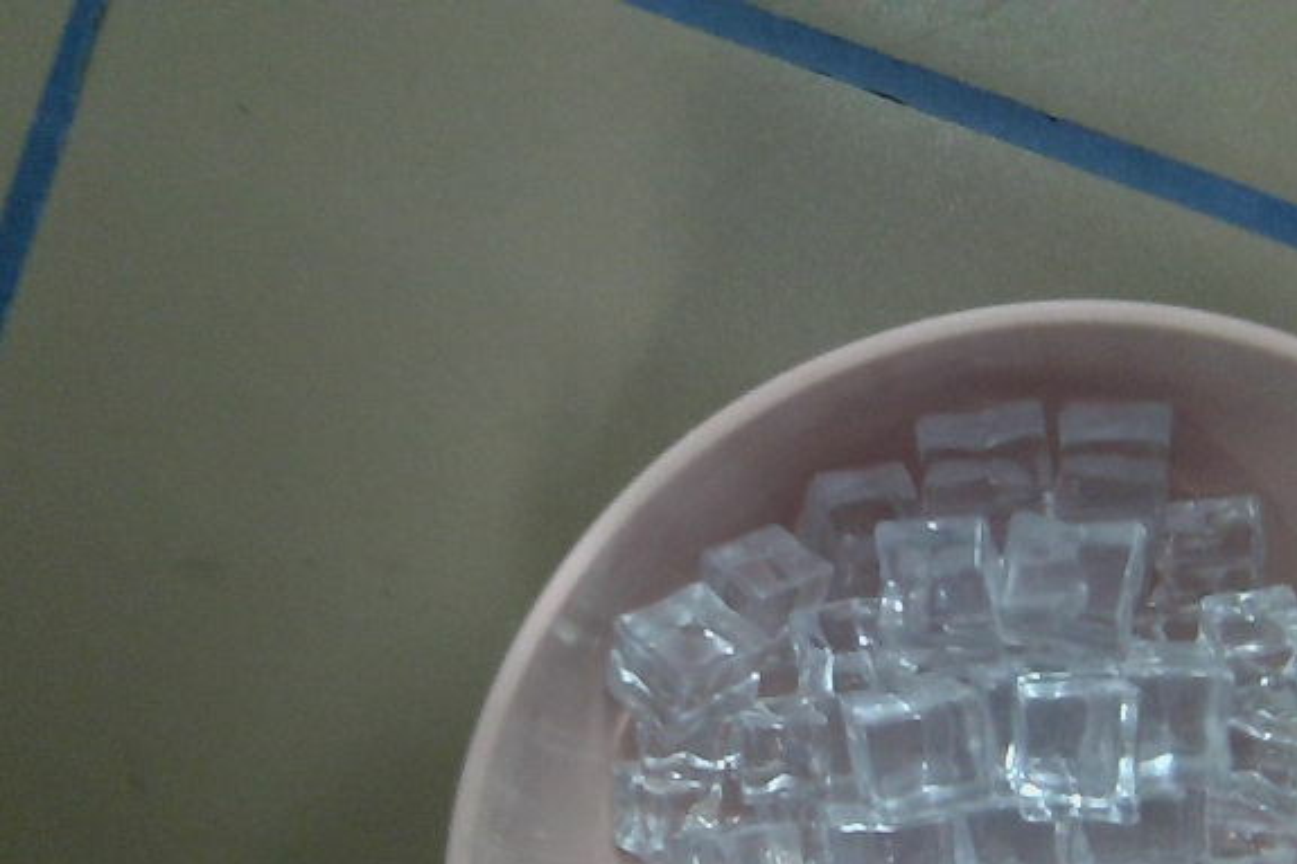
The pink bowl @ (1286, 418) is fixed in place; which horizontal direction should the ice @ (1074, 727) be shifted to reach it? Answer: Right.
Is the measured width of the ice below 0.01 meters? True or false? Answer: False.
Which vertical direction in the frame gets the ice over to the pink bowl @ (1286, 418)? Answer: Up.
